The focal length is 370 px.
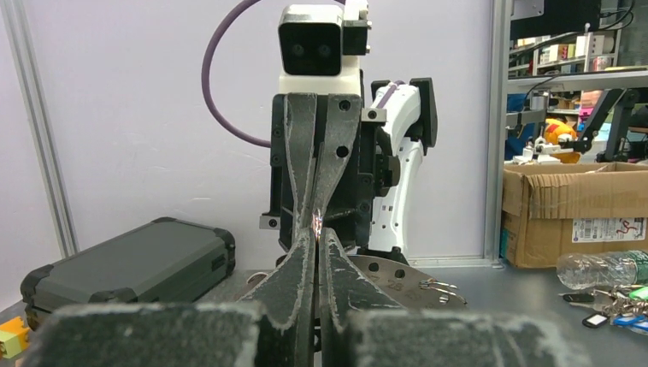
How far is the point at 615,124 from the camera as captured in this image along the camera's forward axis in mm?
1187

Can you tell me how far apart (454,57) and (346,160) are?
632 mm

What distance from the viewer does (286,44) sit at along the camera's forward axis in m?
0.244

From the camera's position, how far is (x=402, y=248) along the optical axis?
0.515 meters

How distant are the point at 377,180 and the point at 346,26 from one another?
0.161 metres

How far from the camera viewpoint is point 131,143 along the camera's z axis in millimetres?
859

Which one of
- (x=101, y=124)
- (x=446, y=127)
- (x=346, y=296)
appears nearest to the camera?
(x=346, y=296)

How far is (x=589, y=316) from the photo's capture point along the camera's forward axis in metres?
0.585

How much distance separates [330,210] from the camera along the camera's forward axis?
22.9cm

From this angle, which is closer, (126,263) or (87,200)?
(126,263)

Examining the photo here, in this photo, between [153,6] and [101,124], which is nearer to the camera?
[153,6]

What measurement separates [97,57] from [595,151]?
1483mm

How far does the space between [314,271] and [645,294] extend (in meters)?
0.753

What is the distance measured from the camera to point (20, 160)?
818 mm

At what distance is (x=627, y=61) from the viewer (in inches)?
139.79

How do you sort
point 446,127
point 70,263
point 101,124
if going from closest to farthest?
point 70,263 < point 446,127 < point 101,124

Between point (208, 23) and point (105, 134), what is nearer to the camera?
point (208, 23)

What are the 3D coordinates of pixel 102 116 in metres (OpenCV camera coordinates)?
(-0.513, -0.154, 0.851)

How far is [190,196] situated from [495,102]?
703 millimetres

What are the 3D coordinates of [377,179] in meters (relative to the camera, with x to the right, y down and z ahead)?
(0.052, -0.004, 0.363)

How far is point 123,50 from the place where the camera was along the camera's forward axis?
813 millimetres

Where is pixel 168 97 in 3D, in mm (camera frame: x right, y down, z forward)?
(-347, -191, 826)

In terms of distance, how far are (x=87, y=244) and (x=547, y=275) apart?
1.068m
